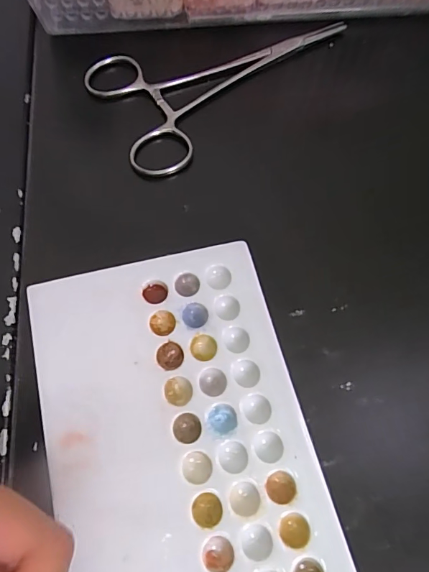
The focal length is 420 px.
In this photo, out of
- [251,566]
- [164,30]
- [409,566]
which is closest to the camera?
[251,566]

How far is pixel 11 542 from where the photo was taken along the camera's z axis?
106 mm

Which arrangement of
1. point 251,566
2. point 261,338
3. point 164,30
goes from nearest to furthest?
1. point 251,566
2. point 261,338
3. point 164,30

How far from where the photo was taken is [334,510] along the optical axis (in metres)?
0.143

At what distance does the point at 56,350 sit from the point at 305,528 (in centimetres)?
11.0

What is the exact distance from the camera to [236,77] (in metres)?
0.226

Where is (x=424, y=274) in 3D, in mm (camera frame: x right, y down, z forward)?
(172, -9, 348)

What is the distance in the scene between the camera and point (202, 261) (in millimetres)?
176

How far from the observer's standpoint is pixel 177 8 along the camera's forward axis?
22.5cm

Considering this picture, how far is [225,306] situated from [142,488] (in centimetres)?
7.4

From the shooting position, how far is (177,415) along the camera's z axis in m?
0.154

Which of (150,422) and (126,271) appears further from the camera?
(126,271)

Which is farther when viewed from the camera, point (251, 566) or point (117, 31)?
point (117, 31)

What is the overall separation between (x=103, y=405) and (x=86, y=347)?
2.3 centimetres

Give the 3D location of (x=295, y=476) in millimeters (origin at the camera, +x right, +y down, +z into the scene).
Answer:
(28, 67, 148)

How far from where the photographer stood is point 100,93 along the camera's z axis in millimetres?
218

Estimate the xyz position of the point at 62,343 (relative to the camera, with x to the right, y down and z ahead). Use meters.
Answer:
(-0.060, 0.022, 0.160)

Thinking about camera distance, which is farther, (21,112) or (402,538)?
(402,538)

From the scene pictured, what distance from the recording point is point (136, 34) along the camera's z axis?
23.6cm

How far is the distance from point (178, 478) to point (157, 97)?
18.2 cm

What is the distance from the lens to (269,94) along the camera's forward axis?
24.5 cm

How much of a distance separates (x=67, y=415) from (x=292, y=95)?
0.216 m

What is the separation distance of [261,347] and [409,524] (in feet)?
0.855
